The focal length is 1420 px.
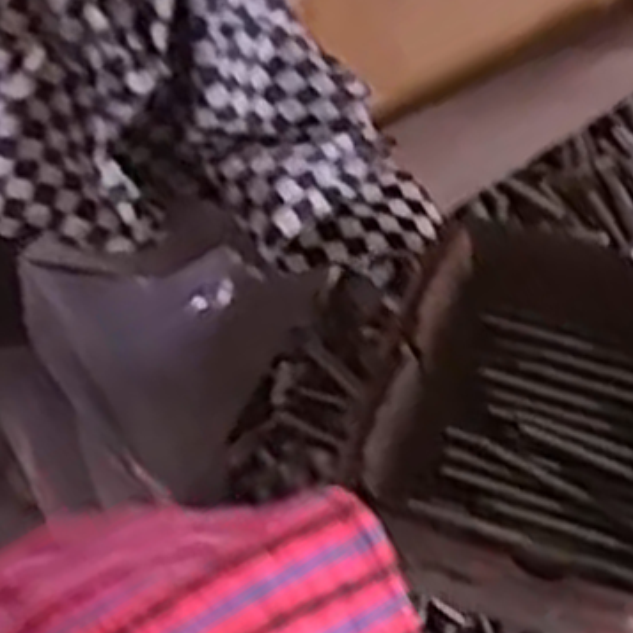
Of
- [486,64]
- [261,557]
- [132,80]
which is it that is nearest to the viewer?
[261,557]

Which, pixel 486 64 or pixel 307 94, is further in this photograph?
pixel 486 64

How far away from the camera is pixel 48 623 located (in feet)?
0.962

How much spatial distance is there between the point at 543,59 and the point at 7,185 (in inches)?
12.61

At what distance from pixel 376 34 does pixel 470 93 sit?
109mm

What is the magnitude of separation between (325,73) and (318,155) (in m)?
0.046

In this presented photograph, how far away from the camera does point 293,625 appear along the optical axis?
297 mm

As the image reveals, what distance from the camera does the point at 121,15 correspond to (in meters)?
0.583

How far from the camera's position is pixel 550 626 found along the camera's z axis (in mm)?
565

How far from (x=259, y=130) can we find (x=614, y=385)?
0.184 meters

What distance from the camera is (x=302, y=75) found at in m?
0.602

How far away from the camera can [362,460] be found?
0.513 metres

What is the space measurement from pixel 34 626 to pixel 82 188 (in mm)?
325

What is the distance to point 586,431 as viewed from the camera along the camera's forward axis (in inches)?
22.86

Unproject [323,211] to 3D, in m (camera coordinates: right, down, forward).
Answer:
(0.003, -0.043, 0.576)

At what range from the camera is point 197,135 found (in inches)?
23.44

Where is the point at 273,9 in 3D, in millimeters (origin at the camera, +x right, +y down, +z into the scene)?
(-18, -133, 611)

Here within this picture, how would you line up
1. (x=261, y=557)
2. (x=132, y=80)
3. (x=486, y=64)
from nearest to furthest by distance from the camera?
(x=261, y=557) → (x=132, y=80) → (x=486, y=64)

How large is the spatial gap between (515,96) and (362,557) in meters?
0.478

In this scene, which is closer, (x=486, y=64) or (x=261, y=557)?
(x=261, y=557)

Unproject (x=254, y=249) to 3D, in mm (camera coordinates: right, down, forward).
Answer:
(-25, -27, 578)

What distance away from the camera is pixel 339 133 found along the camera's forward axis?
603 millimetres
